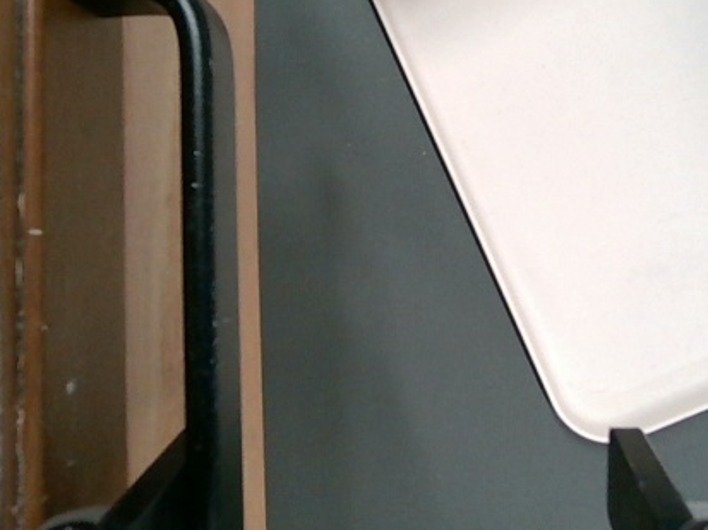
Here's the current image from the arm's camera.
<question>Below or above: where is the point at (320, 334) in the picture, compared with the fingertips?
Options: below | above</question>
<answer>above</answer>
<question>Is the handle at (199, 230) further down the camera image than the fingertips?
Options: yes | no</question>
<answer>no</answer>
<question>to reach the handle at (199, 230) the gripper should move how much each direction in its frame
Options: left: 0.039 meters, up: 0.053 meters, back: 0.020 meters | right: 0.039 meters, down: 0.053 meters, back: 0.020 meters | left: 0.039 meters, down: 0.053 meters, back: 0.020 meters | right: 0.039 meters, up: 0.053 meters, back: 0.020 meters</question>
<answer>left: 0.039 meters, up: 0.053 meters, back: 0.020 meters</answer>
